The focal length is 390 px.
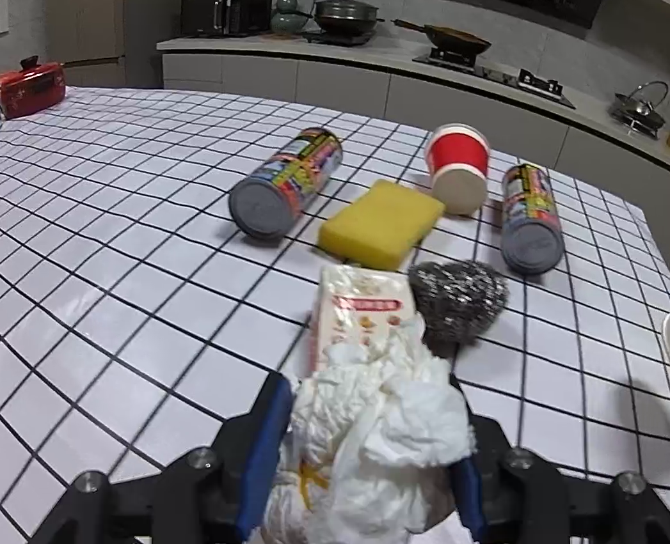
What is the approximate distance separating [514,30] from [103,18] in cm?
219.6

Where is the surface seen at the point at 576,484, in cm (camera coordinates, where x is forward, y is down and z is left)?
(6.4, 4.6, -5.2)

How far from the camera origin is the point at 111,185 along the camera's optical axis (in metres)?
0.36

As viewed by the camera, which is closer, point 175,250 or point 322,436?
point 322,436

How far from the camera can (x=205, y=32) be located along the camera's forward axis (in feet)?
5.81

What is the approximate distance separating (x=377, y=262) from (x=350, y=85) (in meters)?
1.54

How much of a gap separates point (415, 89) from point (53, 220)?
1.50 m

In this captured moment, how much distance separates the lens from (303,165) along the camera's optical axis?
30.5cm

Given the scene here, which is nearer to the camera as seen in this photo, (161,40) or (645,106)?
(645,106)

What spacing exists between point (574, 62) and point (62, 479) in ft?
7.58

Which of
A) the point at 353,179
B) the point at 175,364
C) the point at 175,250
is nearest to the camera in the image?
the point at 175,364

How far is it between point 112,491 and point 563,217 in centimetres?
46.3

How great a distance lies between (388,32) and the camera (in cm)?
186.7

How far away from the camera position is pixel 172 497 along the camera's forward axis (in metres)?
0.06

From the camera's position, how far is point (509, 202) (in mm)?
314

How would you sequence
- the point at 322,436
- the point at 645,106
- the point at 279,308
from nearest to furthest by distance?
the point at 322,436
the point at 279,308
the point at 645,106

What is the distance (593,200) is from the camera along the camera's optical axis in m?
0.45

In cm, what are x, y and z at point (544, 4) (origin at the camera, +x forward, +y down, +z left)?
(139.8, -134.7, -101.0)

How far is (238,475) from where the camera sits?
71 millimetres

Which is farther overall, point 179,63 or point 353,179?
point 179,63

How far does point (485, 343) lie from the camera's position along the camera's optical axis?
236mm

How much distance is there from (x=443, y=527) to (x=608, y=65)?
2255mm

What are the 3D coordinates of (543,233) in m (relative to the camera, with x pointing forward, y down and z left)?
(0.274, -0.031, -0.162)
